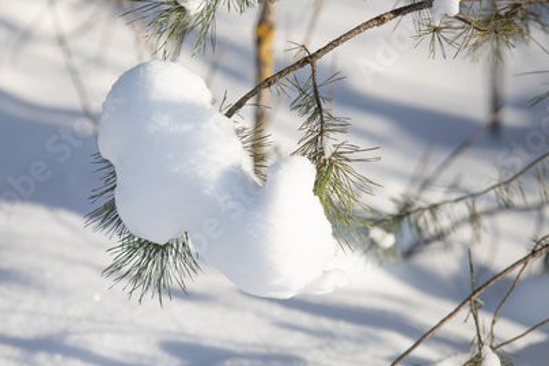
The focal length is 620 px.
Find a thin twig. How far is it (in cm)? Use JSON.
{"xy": [320, 106], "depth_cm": 55.6}
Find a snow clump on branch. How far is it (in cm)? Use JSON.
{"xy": [212, 187], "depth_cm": 51.6}
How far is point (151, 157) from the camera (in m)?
0.518
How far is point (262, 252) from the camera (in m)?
0.507
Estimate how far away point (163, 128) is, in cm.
52.2
